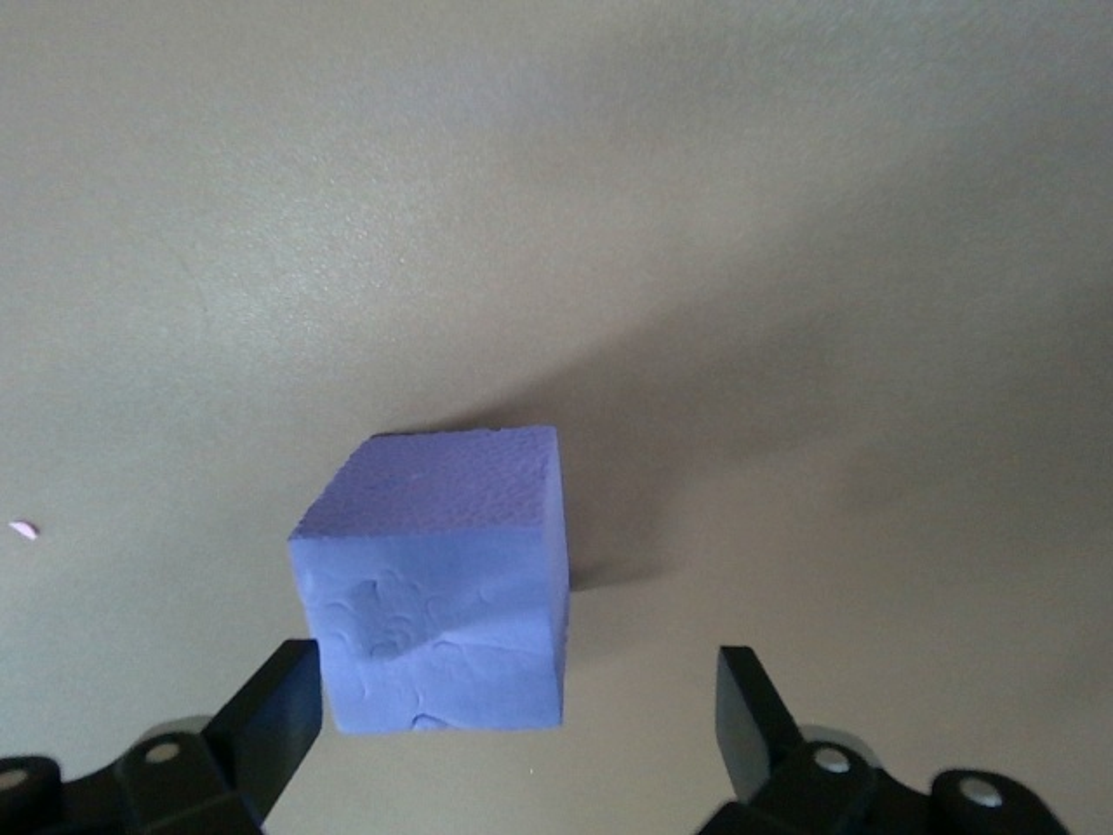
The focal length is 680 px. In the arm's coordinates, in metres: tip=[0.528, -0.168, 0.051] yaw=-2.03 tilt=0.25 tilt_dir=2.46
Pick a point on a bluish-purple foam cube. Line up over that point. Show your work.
Bluish-purple foam cube: at (430, 552)
Spot straight below the gripper: (519, 679)
Error right in the image ≈ -0.018 m
Error up in the image ≈ 0.037 m
Image right, in the arm's axes = (cos(yaw), sin(yaw)) = (cos(-2.03), sin(-2.03)) = (-0.443, -0.896)
Image up, in the arm's axes = (-sin(yaw), cos(yaw)) = (0.896, -0.443)
Move = error right × image right + error up × image up = -0.018 × (-0.443, -0.896) + 0.037 × (0.896, -0.443) = (0.041, 0.000) m
Goal = tip + move = (0.528, -0.168) + (0.041, 0.000) = (0.569, -0.168) m
Length of the move = √(0.041² + 0.000²) = 0.041 m
Lined up already (within 0.02 m)? 0.041 ≥ 0.02, so no
